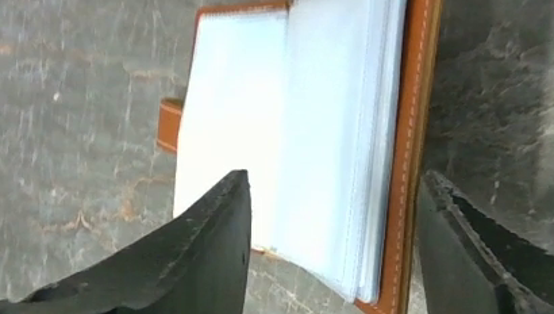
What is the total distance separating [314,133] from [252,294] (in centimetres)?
8.7

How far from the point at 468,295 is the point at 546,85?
103 mm

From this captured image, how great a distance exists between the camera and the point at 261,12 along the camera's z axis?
0.763 feet

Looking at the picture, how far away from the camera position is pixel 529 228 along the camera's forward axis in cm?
17.1

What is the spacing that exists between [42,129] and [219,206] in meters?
0.300

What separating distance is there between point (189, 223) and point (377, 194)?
70 mm

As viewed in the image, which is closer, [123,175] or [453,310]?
[453,310]

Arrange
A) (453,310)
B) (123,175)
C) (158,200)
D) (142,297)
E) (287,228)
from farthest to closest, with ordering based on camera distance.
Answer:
(123,175)
(158,200)
(287,228)
(453,310)
(142,297)

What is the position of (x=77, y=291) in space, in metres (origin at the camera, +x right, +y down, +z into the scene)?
(-0.025, 0.017, 0.079)

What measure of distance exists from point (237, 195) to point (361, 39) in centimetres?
7.2

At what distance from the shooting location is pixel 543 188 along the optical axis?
16.8 cm

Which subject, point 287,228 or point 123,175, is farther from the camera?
point 123,175

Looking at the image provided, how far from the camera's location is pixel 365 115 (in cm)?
17.0

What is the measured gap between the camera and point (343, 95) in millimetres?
182

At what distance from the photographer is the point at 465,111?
7.33 inches

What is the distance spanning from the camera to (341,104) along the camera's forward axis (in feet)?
0.599

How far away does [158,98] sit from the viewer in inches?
11.89

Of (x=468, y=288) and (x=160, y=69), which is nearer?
(x=468, y=288)

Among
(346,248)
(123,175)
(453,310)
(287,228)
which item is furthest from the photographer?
(123,175)

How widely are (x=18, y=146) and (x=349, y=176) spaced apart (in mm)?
300

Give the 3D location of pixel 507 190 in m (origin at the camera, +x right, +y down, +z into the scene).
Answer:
(0.072, 0.010, 0.176)

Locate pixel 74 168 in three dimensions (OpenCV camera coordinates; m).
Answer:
(-0.116, 0.006, 0.354)

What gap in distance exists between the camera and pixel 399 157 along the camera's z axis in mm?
158
